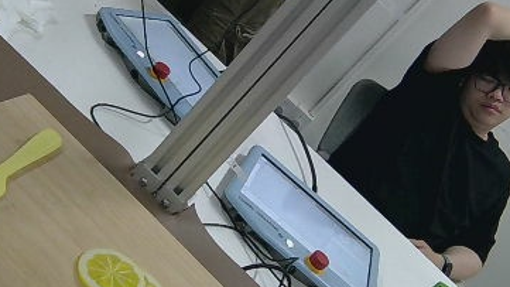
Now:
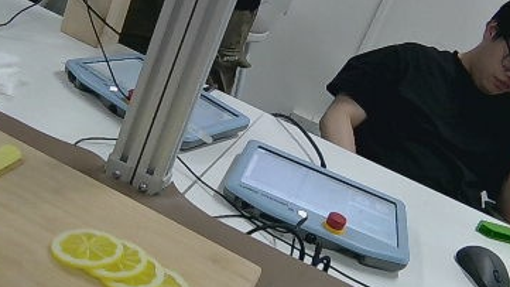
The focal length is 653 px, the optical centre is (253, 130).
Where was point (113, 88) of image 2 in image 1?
[141, 53]
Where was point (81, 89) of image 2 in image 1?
[107, 42]
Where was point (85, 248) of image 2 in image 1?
[109, 275]
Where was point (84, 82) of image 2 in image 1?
[112, 37]
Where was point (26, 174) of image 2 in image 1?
[62, 167]
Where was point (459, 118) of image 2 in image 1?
[445, 166]
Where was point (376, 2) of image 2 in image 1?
[397, 15]
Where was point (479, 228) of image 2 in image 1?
out of view
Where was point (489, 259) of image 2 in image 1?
out of view
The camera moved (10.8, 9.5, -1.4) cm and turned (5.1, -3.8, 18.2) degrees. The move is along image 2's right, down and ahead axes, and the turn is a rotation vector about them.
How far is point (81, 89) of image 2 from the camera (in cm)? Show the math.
Match in image 1: (107, 42)
Lens distortion: small
Corrected for the turn = (107, 42) rotated by (-5.1, 3.8, -18.2) degrees = (141, 143)
Shift in x = 141 − 81 = 60 px
Pixels from centre = 141 − 253 = -112 px
Depth = (focal length × move right − pixels from centre × move ahead) ÷ shift = (653 × 10.8 − (-112) × (-1.4)) ÷ 60 = (7052.4 − 156.8) ÷ 60 = 6895.6 ÷ 60 = 114.9 cm
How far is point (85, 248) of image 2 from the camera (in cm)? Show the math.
Match in image 1: (109, 275)
Lens distortion: small
Corrected for the turn = (109, 275) rotated by (-5.1, 3.8, -18.2) degrees = (212, 367)
Shift in x = 212 − 85 = 127 px
Pixels from centre = 212 − 253 = -41 px
Depth = (focal length × move right − pixels from centre × move ahead) ÷ shift = (653 × 10.8 − (-41) × (-1.4)) ÷ 127 = (7052.4 − 57.4) ÷ 127 = 6995 ÷ 127 = 55.1 cm
